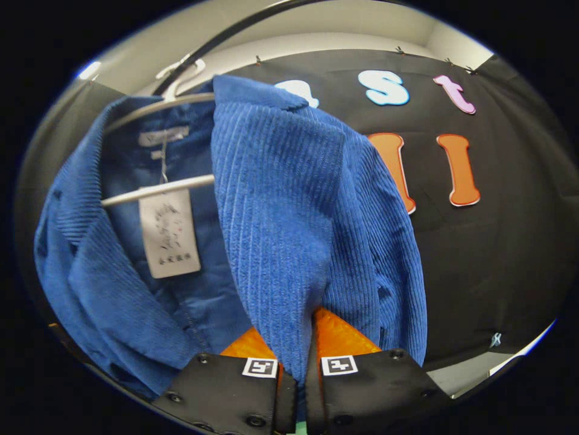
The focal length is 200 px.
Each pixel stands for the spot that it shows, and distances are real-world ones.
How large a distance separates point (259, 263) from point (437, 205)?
68.4cm

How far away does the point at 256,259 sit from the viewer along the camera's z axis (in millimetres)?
84

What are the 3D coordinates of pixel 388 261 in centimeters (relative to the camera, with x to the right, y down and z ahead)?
(10.0, 5.1, 17.2)

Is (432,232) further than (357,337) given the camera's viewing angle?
Yes

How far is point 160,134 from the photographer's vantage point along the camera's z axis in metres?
0.142

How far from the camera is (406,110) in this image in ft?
1.730

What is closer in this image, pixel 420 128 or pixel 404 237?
pixel 404 237

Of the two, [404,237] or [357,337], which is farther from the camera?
[404,237]

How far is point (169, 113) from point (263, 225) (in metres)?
0.169

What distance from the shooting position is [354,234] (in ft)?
0.470

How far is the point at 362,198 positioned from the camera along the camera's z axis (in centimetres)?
16.7

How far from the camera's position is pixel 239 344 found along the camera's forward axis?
7.8cm

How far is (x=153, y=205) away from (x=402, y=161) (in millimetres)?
679

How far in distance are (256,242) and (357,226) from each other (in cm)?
9.2

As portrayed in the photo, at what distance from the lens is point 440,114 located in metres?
0.486

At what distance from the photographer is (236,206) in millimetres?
83

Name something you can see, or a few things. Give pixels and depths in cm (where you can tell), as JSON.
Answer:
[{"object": "jacket", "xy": [283, 199]}, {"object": "paper tag", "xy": [169, 232], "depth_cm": 14.6}, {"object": "hanger bar", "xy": [156, 188]}]

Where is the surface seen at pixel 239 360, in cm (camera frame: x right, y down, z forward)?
(-2.4, 7.3, 6.2)
